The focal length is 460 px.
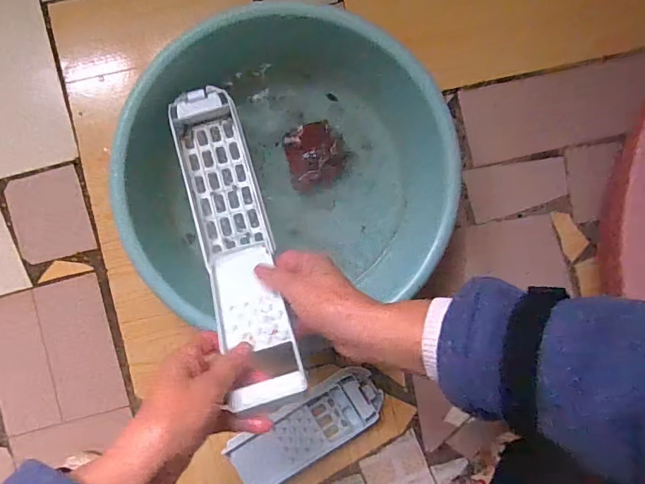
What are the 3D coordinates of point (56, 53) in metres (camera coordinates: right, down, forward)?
(-0.322, -0.228, 0.523)

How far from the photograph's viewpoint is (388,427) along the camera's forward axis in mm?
569

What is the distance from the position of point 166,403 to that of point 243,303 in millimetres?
122

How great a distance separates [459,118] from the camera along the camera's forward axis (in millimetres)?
572

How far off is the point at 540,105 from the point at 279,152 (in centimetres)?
32.8

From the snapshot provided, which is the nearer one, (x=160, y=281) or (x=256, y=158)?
(x=160, y=281)

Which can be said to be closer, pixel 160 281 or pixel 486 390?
pixel 486 390

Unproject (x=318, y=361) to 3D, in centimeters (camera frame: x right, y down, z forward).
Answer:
(-0.6, 14.1, 55.0)

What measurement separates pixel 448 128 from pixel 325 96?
15.2 centimetres

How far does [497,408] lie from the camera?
0.29 metres

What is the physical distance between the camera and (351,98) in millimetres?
531

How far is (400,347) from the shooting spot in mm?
323

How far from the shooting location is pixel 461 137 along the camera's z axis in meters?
0.58

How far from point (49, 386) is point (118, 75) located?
0.39m

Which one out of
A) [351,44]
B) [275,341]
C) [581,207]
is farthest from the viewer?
[581,207]

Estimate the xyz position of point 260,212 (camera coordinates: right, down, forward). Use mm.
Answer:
(-62, -30, 454)

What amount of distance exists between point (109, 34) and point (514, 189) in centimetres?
53.7

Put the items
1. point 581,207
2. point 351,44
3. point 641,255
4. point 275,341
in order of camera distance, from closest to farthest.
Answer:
point 275,341
point 641,255
point 351,44
point 581,207

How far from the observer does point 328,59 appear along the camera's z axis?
51.7cm

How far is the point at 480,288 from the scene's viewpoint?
1.009 feet

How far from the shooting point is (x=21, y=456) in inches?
20.80

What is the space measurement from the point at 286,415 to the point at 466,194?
344 mm

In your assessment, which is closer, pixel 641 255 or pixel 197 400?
pixel 197 400
